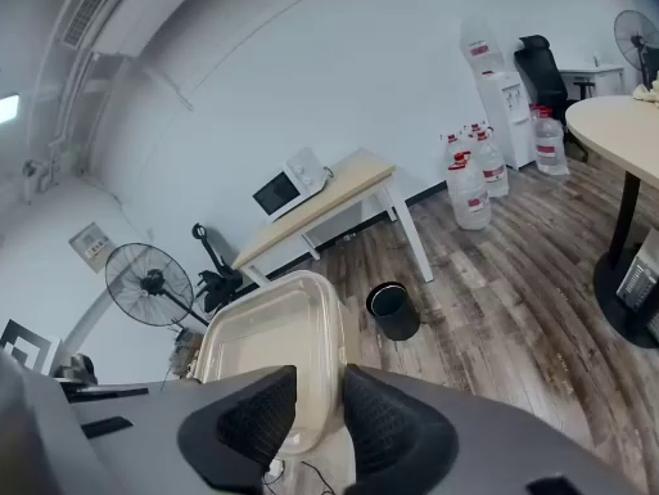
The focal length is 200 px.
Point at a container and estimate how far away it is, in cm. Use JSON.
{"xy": [389, 305], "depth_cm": 116.5}
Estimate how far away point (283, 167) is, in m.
1.047
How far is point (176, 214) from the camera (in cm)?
221.2
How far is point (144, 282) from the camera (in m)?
1.398
